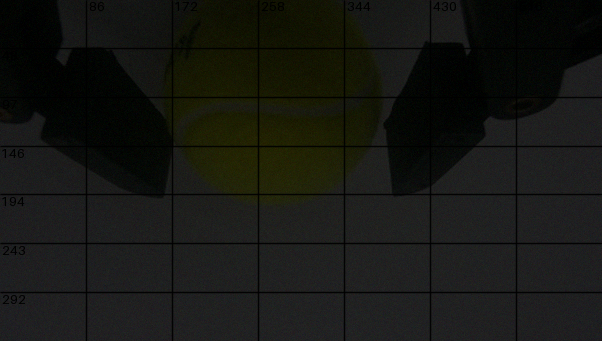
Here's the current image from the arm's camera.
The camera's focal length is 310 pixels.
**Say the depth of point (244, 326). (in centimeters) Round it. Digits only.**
17

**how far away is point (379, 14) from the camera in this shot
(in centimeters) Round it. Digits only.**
13

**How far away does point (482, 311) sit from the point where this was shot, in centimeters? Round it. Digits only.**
20

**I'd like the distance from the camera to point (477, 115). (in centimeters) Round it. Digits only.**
7

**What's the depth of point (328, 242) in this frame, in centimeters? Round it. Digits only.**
16

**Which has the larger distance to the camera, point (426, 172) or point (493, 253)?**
point (493, 253)

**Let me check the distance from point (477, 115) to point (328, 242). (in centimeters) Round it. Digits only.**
11

